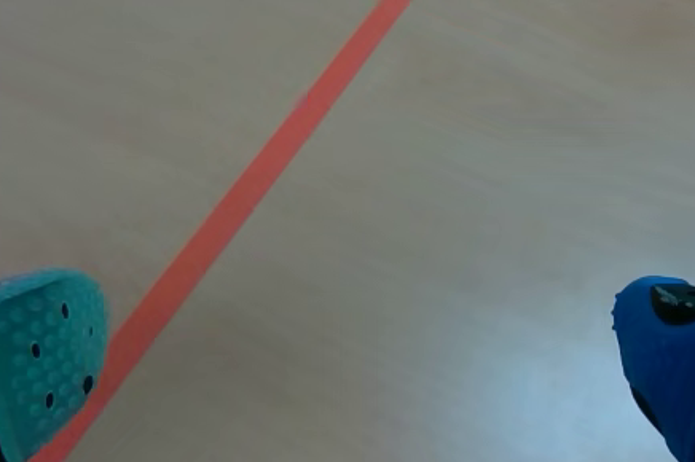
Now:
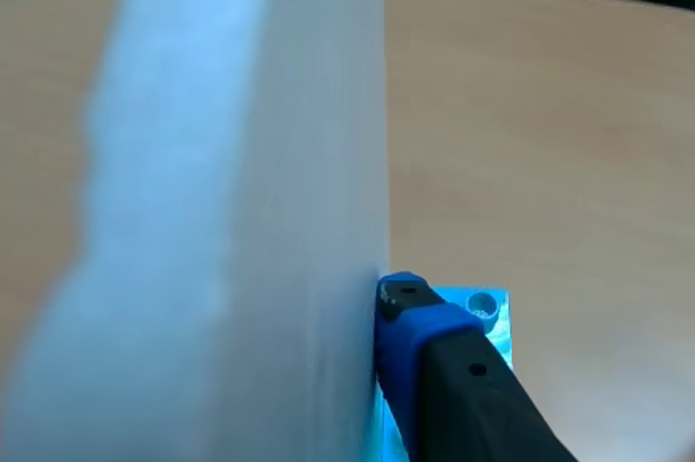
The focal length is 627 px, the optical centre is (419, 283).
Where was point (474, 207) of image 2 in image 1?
[581, 117]
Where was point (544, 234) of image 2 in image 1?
[644, 148]
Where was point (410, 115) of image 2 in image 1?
[523, 22]
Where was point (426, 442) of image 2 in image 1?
on the gripper
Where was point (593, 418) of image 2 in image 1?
hidden
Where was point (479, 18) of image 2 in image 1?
out of view
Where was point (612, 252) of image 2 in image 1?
out of view
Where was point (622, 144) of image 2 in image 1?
out of view
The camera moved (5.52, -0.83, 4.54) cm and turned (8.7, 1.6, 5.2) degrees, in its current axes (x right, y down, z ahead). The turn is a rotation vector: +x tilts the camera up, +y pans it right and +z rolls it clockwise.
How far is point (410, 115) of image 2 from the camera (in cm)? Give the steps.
Match in image 1: (523, 22)
Lens distortion: small
Without the rotation = (523, 22) rotated by (-8.7, -1.6, -5.2) degrees = (482, 121)
Parallax in x = 482 - 410 = 72 px
Pixels from centre = 482 - 419 = 63 px
Depth = (focal length · move right - pixels from centre · move ahead) / parallax = (627 · 5.52 - 63 · 4.54) / 72 = (3461.04 - 286.02) / 72 = 3175.02 / 72 = 44.1 cm
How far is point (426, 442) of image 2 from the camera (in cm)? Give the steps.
Match in image 1: it moves with the camera, so can't triangulate
Estimated depth ≈ 10.4 cm
